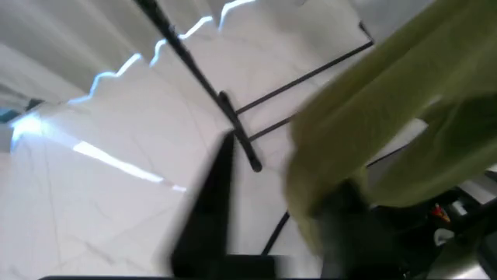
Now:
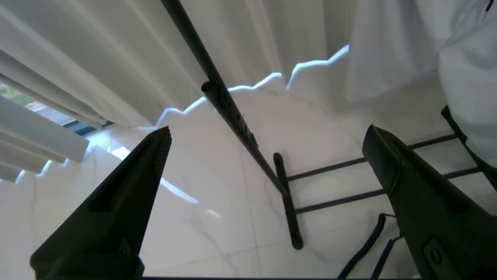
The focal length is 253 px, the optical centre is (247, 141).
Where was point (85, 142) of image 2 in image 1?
[9, 130]
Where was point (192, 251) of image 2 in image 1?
[160, 202]
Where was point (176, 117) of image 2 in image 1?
[110, 81]
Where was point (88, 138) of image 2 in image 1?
[13, 125]
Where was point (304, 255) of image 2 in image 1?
[265, 175]
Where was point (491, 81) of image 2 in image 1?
out of view
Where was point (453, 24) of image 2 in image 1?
out of view
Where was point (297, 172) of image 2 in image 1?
[245, 104]
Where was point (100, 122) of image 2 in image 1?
[21, 103]
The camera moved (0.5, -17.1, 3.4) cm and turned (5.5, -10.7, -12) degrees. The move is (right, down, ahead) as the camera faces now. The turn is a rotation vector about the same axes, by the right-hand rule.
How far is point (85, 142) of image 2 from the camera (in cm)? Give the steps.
Same point in image 1: (9, 130)
Lens distortion: too large to triangulate
Depth ~ 158.5 cm
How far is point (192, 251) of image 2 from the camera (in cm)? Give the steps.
Same point in image 1: (160, 202)
Lens distortion: small
Corrected for the turn = (160, 202) rotated by (-5.5, 10.7, 12) degrees = (196, 210)
Shift in y = 210 - 251 = -41 px
Pixels from centre = 210 - 141 = 69 px
Depth = (focal length * move down - pixels from centre * move ahead) / shift = (253 * (-17.1) - 69 * 3.4) / (-41) = (-4326.3 - 234.6) / (-41) = -4560.9 / (-41) = 111.2 cm
